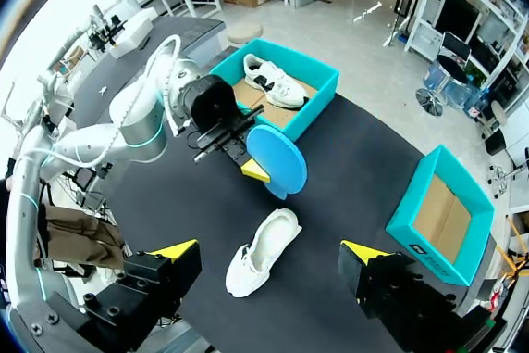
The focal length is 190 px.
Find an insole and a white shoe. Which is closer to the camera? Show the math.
Insole: at (276, 236), depth ≈ 47.8 cm
White shoe: at (281, 89), depth ≈ 61.0 cm
Compare the depths: 47.8 < 61.0
Answer: insole
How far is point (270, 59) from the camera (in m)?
0.700
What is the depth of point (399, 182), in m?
0.539
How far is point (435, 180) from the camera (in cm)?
51.2
